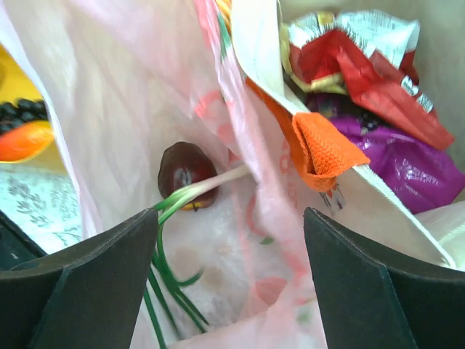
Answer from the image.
### Moving from the purple packet at (422, 174) to the dark red fruit at (184, 166), does the horizontal pixel coordinate increase?
No

### Nudge the purple packet at (422, 174) a little rightward in the picture: are the dark red fruit at (184, 166) and the purple packet at (422, 174) then further apart or closer together?
Further apart

